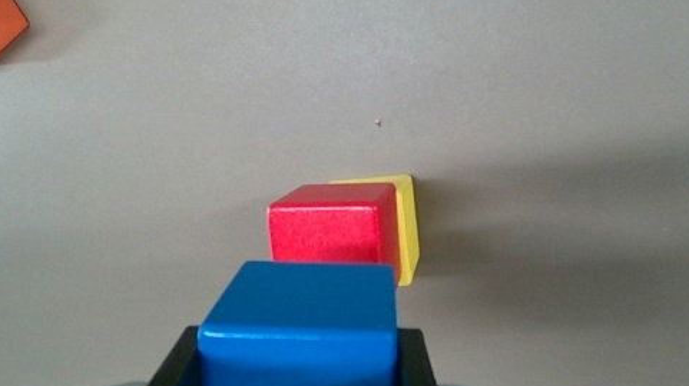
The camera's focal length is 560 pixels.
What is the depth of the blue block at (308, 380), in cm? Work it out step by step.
Physical span: about 4.8 cm
Edges: (202, 380), (394, 380)
Apparent span = 394 - 202 = 192 px
Distance from the camera = focal length * physical span / apparent span = 560 * 4.8 / 192 = 14.0 cm
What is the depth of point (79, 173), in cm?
37.5
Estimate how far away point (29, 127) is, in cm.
37.9
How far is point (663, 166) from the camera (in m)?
0.290
